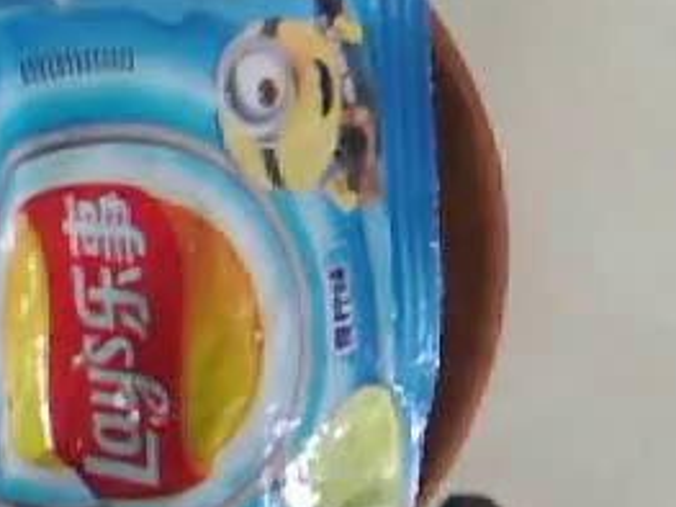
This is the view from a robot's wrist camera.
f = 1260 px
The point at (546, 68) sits 240 millimetres from the camera.
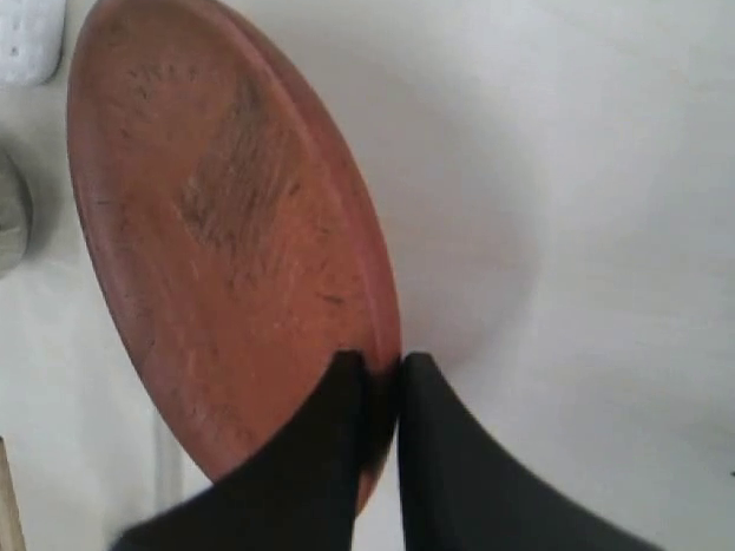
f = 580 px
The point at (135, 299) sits 184 millimetres from the camera.
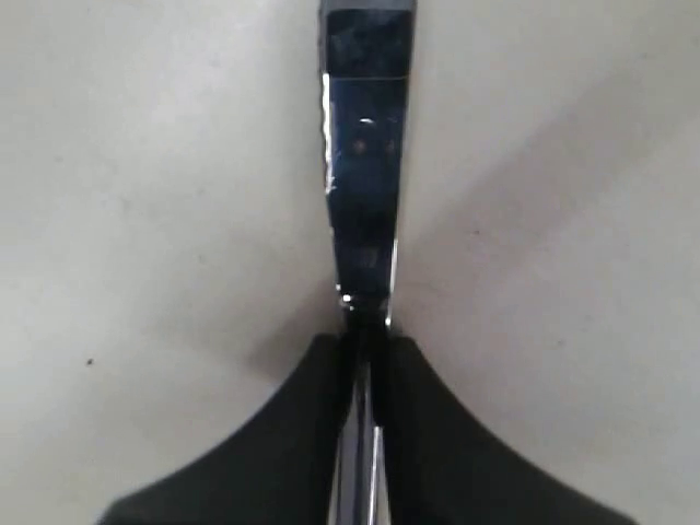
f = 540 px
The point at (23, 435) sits 140 millimetres from the camera.
